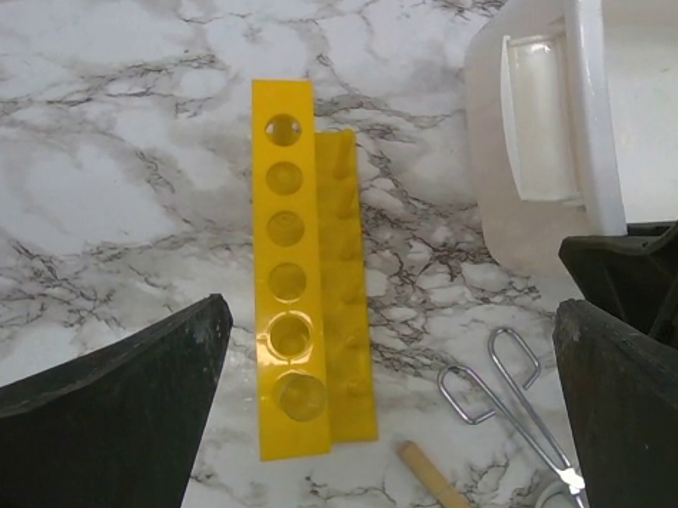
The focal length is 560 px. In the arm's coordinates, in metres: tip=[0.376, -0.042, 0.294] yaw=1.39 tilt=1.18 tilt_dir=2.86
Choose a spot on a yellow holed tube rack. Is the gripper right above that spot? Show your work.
Yellow holed tube rack: pixel (316, 401)
Where the gripper would land: (325, 377)
Error right in the image ~ -0.009 m
Error up in the image ~ -0.018 m
Image right, in the arm's axes = (cos(yaw), sin(yaw)) = (cos(1.39), sin(1.39)) = (0.180, 0.984)
Image up, in the arm's axes = (-sin(yaw), cos(yaw)) = (-0.984, 0.180)
Move = error right * image right + error up * image up = -0.009 * (0.180, 0.984) + (-0.018) * (-0.984, 0.180) = (0.016, -0.012) m
Target = tip + move = (0.376, -0.042) + (0.016, -0.012) = (0.392, -0.054) m
Distance to move = sqrt(0.016**2 + (-0.012)**2) = 0.02000 m
Lined up (within 0.02 m)? 0.02000 >= 0.02, so no
